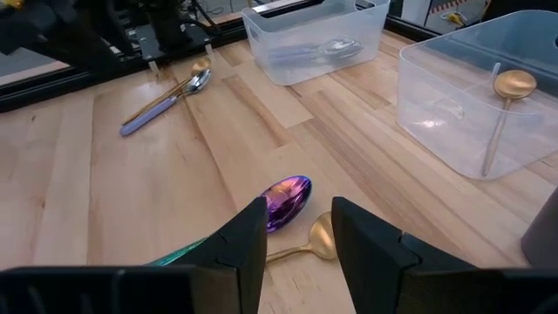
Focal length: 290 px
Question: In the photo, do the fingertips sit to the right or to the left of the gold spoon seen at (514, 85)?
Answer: left

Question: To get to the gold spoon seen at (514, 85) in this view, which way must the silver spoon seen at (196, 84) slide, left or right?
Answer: right

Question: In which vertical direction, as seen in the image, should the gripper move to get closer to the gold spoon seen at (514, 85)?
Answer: up

